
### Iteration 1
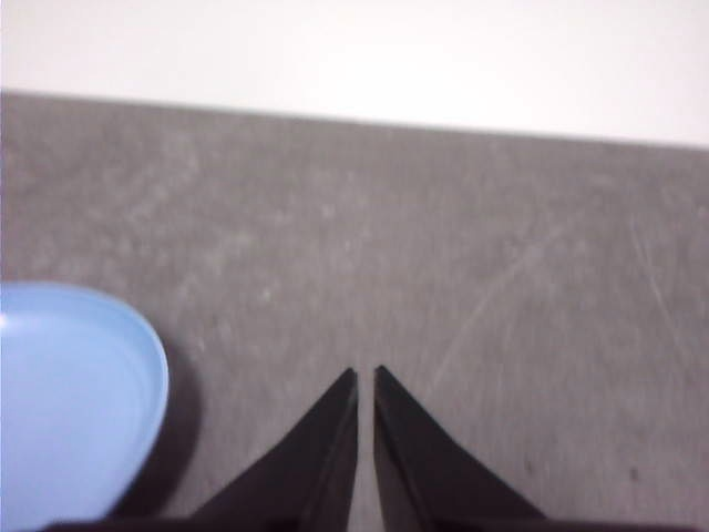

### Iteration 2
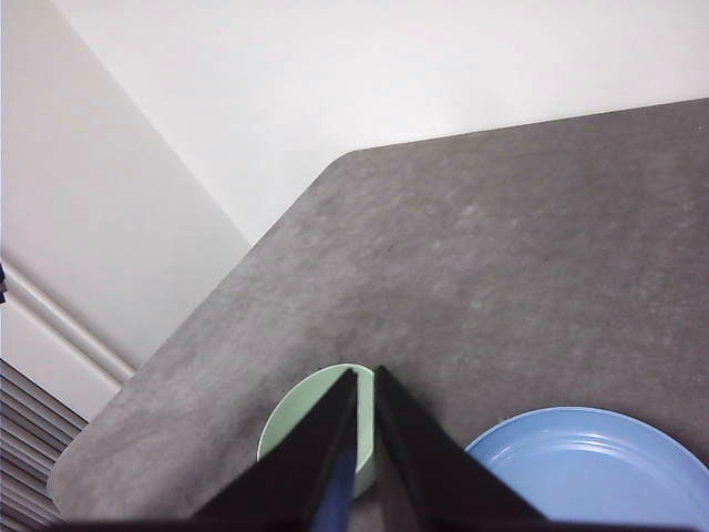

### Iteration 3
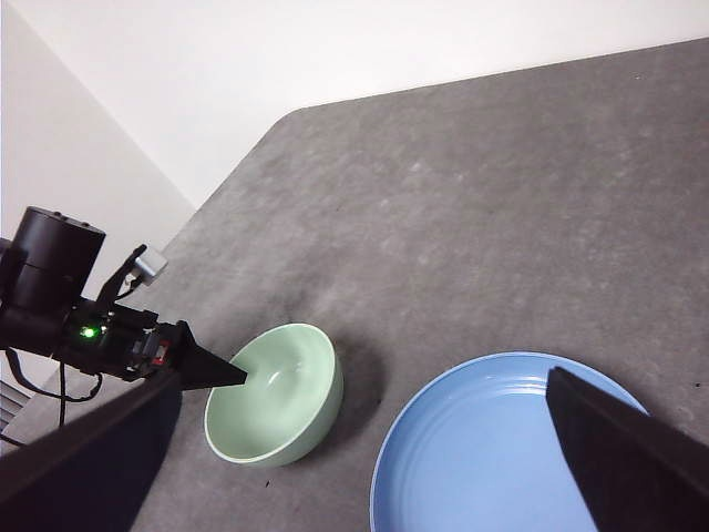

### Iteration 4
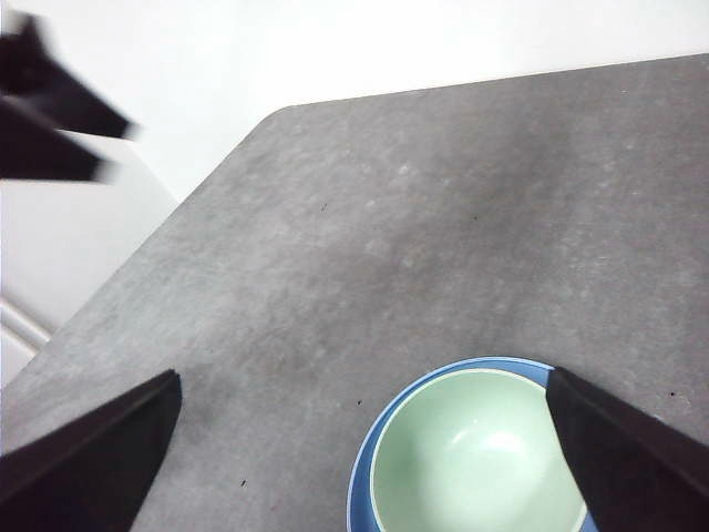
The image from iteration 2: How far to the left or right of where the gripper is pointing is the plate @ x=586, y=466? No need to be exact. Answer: Around 166 mm to the right.
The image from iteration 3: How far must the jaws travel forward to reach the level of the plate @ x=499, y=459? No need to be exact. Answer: 187 mm or so.
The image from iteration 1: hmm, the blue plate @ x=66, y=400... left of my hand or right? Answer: Left, that's it.
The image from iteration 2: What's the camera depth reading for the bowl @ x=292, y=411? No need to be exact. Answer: Roughly 536 mm from the viewpoint.
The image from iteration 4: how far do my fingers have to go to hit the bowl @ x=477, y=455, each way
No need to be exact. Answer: 84 mm to the right, 194 mm down and 191 mm forward to reach the bowl @ x=477, y=455.
